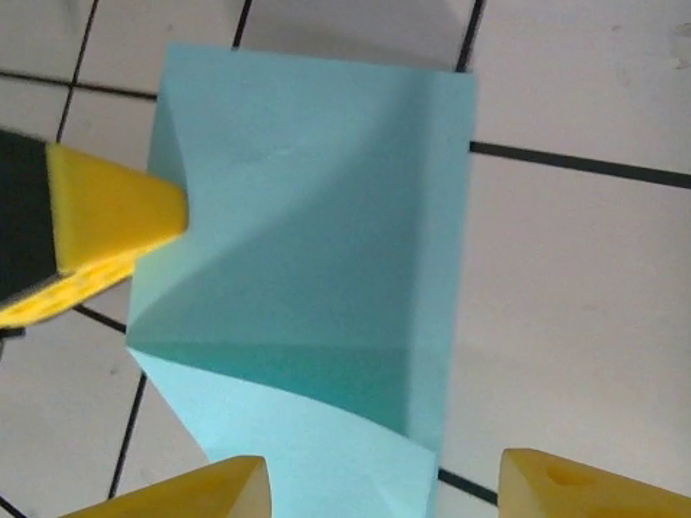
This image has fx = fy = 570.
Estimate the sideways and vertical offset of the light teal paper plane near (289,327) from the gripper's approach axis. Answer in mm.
Left by 27 mm; down by 23 mm
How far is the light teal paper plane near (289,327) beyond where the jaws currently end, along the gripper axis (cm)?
8.4 cm
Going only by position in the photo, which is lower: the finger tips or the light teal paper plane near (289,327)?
The finger tips
